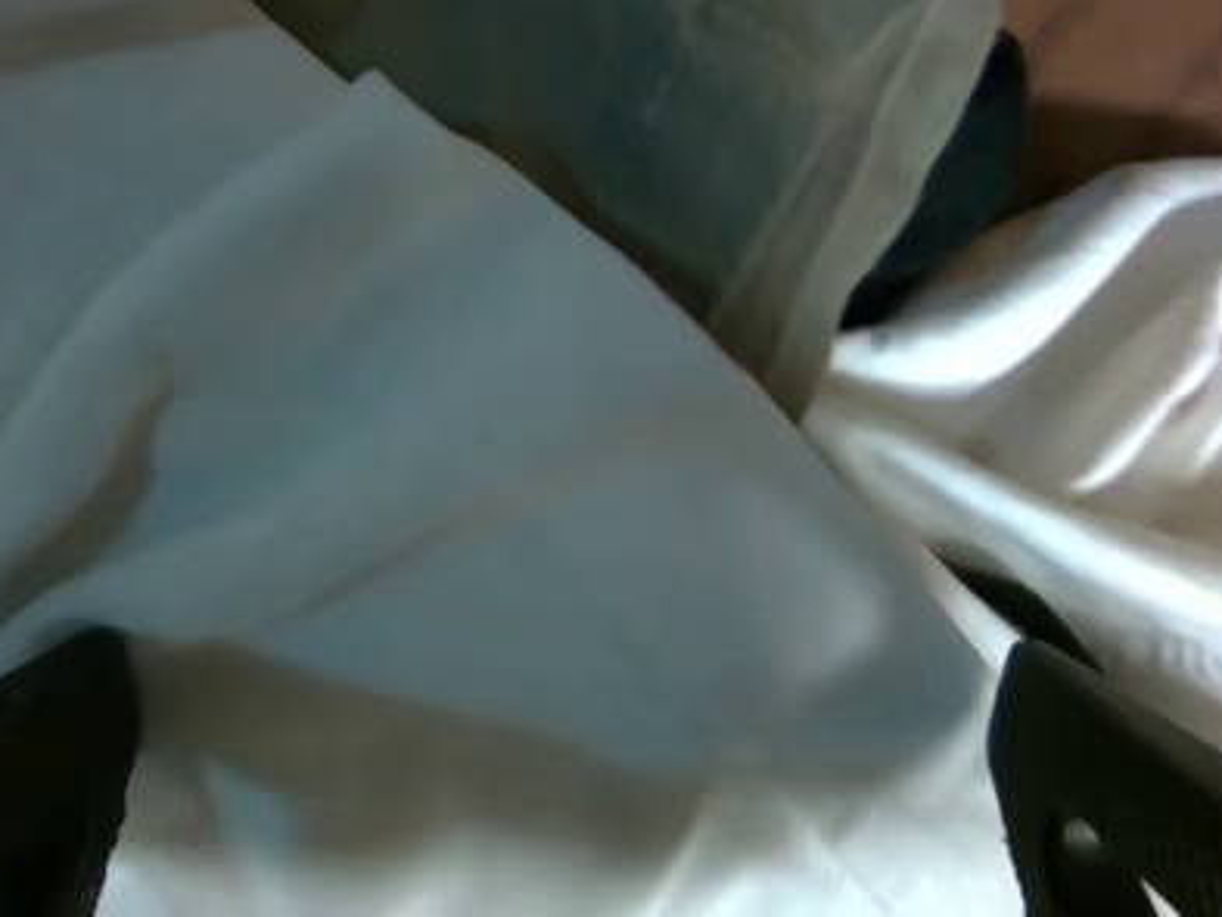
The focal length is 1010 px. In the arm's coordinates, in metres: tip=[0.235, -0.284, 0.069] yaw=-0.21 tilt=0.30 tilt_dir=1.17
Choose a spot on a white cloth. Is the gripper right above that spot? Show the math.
White cloth: pixel (1204, 414)
Where the gripper would land: (555, 671)
Error right in the picture ≈ 0.093 m
Error up in the picture ≈ 0.020 m
Picture right, in the arm's axes = (cos(yaw), sin(yaw)) = (cos(-0.21), sin(-0.21)) = (0.978, -0.208)
Picture up, in the arm's axes = (-sin(yaw), cos(yaw)) = (0.208, 0.978)
Move = error right × picture right + error up × picture up = 0.093 × (0.978, -0.208) + 0.020 × (0.208, 0.978) = (0.095, 0.000) m
New position = tip + move = (0.235, -0.284) + (0.095, 0.000) = (0.330, -0.284) m
Distance to move = √(0.095² + 0.000²) = 0.095 m
Lined up (within 0.02 m)? 0.095 ≥ 0.02, so no
